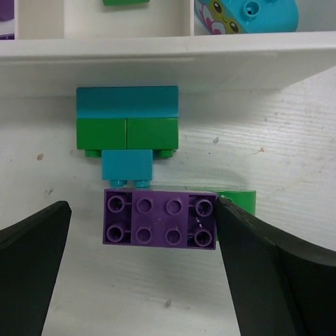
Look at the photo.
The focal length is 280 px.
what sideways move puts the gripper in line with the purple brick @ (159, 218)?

right: 10 mm

